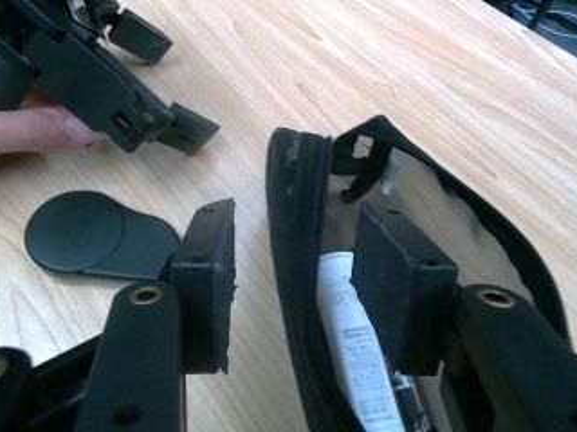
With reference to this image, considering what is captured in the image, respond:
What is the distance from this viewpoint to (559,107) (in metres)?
0.331

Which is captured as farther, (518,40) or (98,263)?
(518,40)

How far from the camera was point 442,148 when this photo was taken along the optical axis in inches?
11.15

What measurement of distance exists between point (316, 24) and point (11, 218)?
0.283 meters

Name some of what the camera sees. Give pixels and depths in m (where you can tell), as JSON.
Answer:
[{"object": "black zip pouch", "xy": [291, 191]}, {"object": "white tube", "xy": [345, 315], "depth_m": 0.180}]

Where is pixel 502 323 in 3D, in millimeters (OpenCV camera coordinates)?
(34, 17, 66)

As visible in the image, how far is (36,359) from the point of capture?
0.549 ft

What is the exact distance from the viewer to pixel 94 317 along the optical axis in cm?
18.2

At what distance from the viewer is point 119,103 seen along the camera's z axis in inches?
6.79

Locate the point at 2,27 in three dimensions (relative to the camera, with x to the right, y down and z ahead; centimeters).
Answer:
(-12.7, -8.4, 16.3)

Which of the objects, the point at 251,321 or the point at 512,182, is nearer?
the point at 251,321

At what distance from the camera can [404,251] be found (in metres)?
0.082

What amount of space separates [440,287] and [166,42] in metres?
0.270

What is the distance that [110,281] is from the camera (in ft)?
0.626

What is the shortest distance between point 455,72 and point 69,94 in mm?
296

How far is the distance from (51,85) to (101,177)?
0.215 ft

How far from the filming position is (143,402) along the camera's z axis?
48 mm

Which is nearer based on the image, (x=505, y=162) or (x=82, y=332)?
(x=82, y=332)
